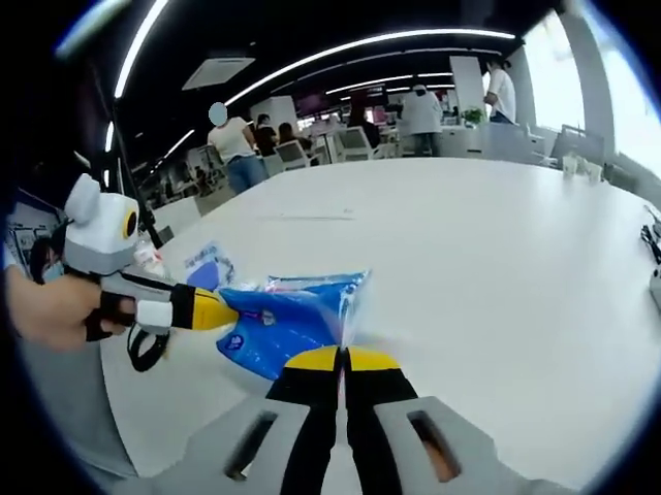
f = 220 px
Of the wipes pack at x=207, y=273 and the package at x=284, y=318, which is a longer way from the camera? wipes pack
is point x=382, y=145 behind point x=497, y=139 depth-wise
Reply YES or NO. YES
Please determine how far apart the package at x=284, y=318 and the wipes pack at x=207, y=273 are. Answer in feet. 1.0
